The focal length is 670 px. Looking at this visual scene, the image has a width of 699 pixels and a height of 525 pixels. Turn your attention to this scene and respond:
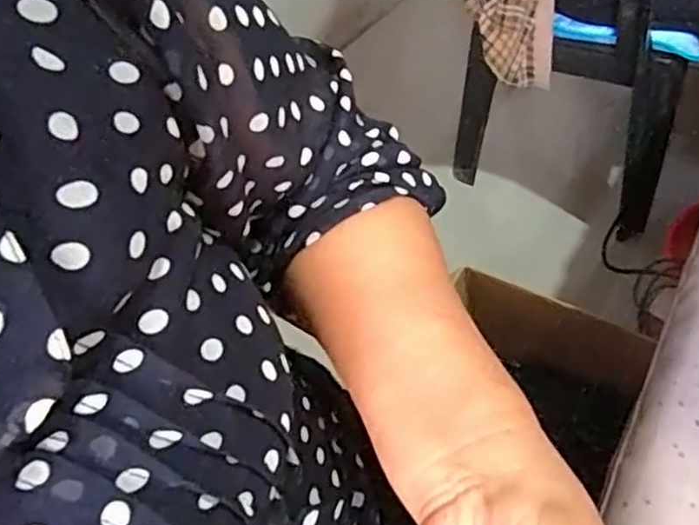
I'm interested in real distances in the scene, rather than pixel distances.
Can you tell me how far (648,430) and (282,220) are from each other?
21.1 centimetres

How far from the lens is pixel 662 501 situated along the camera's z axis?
30.8 cm

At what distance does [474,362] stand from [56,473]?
0.501 feet

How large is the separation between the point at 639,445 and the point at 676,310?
0.093 metres

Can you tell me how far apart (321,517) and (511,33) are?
801 millimetres

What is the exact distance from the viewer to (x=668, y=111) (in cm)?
88.1

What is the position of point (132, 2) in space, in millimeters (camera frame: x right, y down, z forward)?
(-62, -77, 199)

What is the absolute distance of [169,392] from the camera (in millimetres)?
222

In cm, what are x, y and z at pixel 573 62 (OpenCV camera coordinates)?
(32.7, -29.1, 91.1)

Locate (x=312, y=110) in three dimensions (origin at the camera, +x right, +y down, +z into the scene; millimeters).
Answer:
(-15, -69, 302)

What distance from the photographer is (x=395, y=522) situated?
0.383 metres

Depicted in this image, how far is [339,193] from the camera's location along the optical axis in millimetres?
333

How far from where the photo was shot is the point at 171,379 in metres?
0.223

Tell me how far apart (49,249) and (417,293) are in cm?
16.4

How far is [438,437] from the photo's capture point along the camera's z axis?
264 mm

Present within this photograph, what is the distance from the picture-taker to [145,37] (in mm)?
202

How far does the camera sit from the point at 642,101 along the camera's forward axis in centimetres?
88.1
